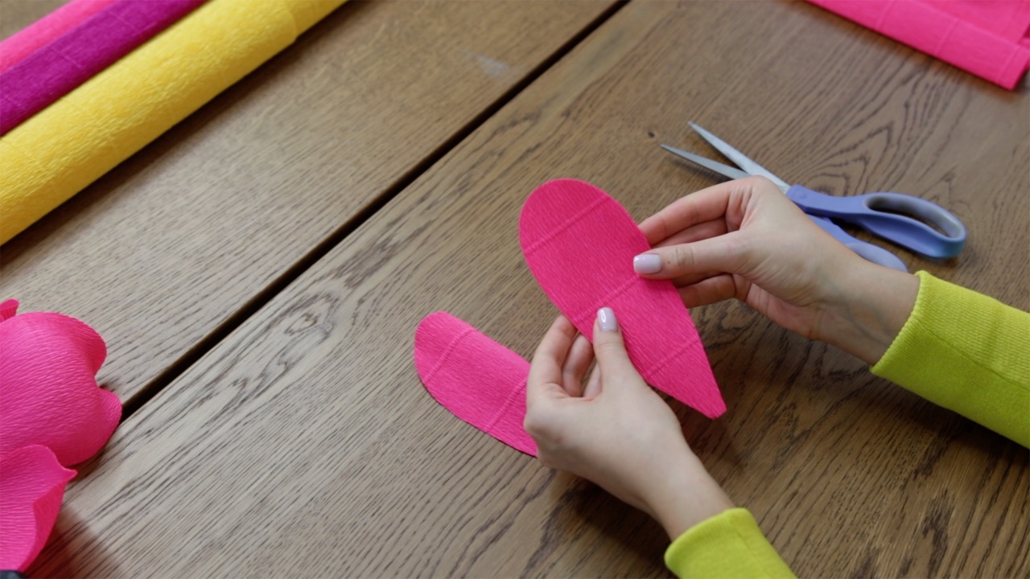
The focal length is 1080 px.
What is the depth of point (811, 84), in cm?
71.6
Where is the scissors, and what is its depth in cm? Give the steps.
Location: (855, 211)
Opposite edges: (661, 145), (960, 248)
Apparent size = sqrt((960 - 661)^2 + (248 - 145)^2) = 316 px
Physical size ≈ 18.5 cm
Distance = focal length * physical size / apparent size = 1080 * 18.5 / 316 = 63.2 cm
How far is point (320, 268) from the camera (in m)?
0.612
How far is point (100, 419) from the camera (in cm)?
54.2
